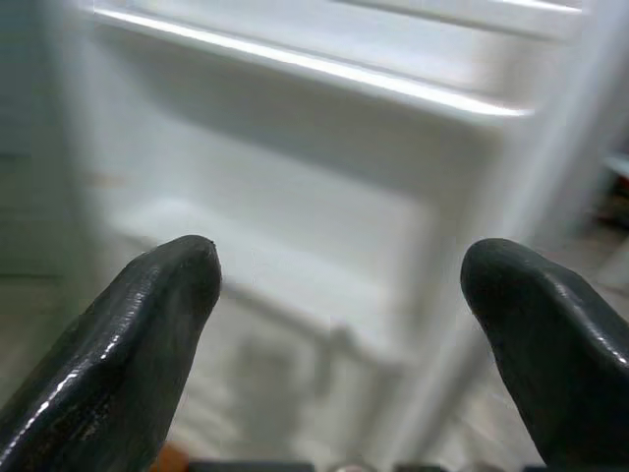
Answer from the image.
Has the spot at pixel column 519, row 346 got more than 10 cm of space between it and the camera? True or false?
false

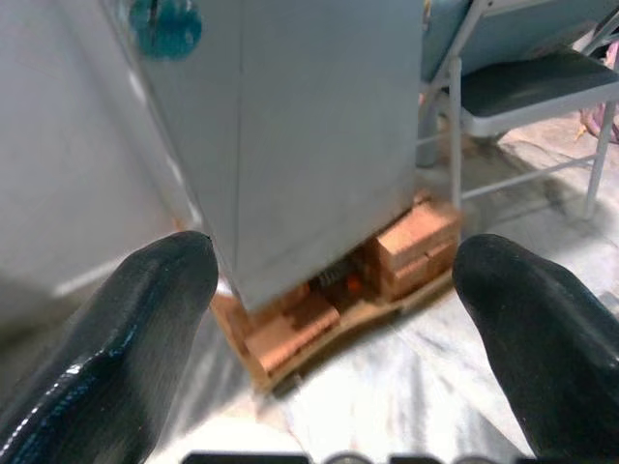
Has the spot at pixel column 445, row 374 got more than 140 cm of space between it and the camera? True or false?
false

